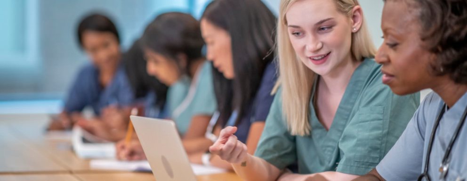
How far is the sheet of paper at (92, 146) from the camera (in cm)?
271.3
